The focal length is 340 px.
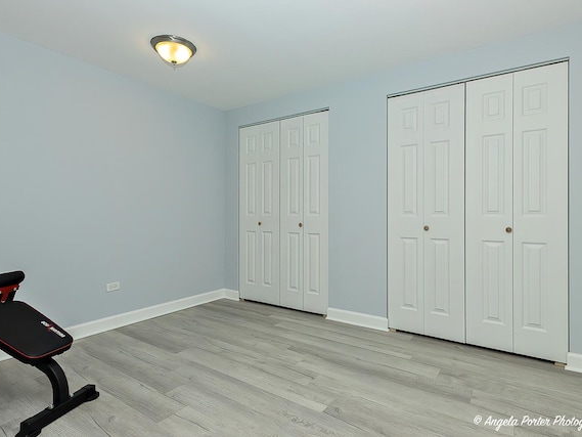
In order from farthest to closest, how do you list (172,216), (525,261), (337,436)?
(172,216) → (525,261) → (337,436)

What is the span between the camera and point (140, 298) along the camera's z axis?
3856 millimetres

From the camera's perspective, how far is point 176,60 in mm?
2951

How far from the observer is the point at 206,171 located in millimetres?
4606

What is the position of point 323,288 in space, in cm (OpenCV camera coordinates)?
(38, 81, 394)

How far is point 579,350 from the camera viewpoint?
8.42 ft

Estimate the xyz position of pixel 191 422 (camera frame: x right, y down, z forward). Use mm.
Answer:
(-570, 1169, 1958)

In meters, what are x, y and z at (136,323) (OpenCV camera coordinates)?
(-1.68, 1.15, 3.73)

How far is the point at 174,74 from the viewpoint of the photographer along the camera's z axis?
3.60 metres

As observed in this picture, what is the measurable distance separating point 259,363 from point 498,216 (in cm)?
237

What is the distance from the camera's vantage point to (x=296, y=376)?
2.51 m

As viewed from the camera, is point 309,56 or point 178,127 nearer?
point 309,56

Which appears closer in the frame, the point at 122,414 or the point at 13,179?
the point at 122,414

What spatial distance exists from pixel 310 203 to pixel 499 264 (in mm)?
2030

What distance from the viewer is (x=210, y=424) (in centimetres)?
194

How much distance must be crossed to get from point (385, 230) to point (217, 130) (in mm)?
2744

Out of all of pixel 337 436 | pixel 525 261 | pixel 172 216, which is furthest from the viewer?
pixel 172 216

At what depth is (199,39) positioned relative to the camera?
286 cm

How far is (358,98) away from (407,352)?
2565 mm

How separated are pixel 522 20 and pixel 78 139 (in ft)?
12.9

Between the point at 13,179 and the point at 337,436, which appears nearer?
the point at 337,436

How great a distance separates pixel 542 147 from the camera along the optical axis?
8.89 feet

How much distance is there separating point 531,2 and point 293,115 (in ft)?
8.12
